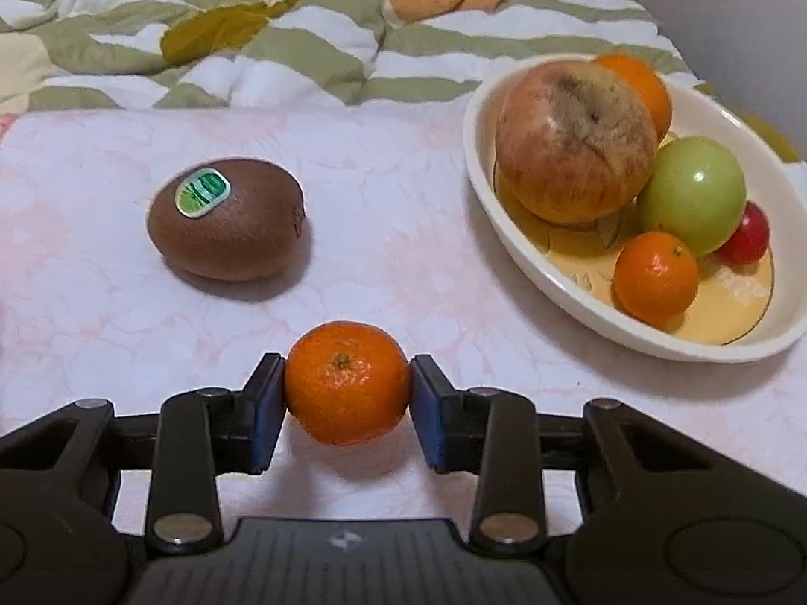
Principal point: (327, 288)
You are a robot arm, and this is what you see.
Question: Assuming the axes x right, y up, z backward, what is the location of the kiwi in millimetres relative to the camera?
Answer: (-36, 0, -198)

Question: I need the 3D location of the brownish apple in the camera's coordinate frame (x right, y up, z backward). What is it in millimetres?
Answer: (87, 34, -196)

